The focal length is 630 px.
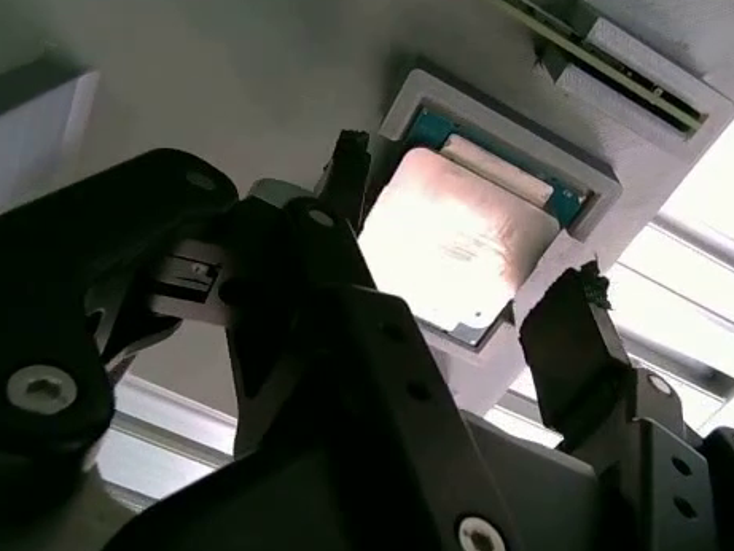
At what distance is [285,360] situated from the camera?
0.097m

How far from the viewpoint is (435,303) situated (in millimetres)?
169

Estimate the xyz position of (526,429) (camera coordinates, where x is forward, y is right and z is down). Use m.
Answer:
(0.217, 0.056, 0.054)

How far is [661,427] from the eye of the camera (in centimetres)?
9.8

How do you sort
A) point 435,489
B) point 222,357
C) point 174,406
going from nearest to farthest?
point 435,489
point 222,357
point 174,406

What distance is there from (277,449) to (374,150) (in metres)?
0.101

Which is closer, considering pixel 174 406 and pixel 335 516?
pixel 335 516

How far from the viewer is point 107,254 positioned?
0.086 meters

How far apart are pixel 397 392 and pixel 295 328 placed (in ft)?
0.082

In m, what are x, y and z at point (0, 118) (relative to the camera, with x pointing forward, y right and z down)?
(0.133, -0.074, -0.032)

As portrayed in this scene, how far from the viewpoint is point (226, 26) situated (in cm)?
15.1

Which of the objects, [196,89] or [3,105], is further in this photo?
[196,89]

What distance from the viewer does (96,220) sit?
9.0 cm

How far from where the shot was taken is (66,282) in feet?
0.258

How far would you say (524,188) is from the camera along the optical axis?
150 millimetres

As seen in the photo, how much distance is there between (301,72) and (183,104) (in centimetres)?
3.2

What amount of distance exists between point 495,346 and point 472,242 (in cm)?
4.6

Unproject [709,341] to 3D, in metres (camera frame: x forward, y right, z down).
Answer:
(0.190, 0.107, 0.021)

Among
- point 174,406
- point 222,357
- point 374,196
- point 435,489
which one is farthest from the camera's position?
point 174,406

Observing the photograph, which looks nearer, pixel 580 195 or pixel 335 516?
pixel 335 516

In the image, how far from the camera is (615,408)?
0.114 meters

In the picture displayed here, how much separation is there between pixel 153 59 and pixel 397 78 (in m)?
0.060

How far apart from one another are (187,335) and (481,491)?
150 millimetres
